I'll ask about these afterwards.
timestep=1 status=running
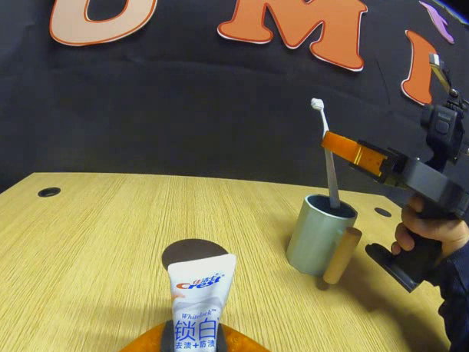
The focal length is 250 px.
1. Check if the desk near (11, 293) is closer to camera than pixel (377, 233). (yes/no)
Yes.
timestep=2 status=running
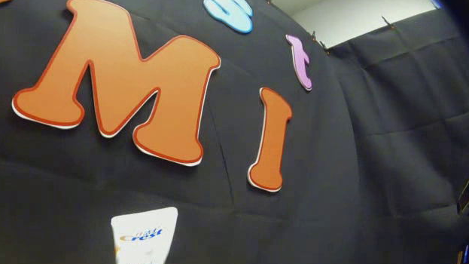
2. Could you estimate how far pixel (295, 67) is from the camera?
It's roughly 98.9cm from the lens.
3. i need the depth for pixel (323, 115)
It's 109.2cm away.
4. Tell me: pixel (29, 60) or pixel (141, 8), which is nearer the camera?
Pixel (29, 60) is in front.
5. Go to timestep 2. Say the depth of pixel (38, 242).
The camera is 25.6cm from pixel (38, 242).
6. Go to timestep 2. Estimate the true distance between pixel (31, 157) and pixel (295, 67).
99.1cm or so.
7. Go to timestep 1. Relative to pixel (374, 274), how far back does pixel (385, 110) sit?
24.9cm.
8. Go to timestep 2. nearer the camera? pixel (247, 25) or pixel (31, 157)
Going with pixel (31, 157).
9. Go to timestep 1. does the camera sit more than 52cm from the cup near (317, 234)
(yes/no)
No.
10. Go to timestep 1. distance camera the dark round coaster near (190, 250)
Somewhere near 35.6cm.
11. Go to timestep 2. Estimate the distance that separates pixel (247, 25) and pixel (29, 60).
Just about 70.6cm.
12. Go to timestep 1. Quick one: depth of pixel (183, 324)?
Estimated at 10.2cm.
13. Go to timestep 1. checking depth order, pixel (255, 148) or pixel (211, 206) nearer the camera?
Pixel (211, 206) is nearer the lens.
